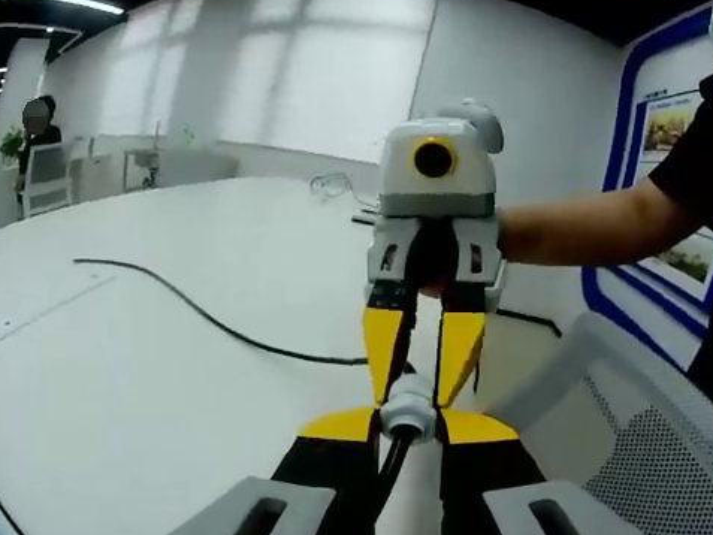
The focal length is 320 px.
The estimated depth of the spot at (580, 109) from the camera is 1.74 meters.
The estimated depth of the spot at (298, 69) from the camera is 2.24 meters.
The estimated depth of the spot at (280, 21) from the camera is 2.13 meters.
The estimated depth of the spot at (556, 374) from the camera is 0.25 meters.
The estimated depth of the spot at (369, 265) from the camera is 0.19 meters.
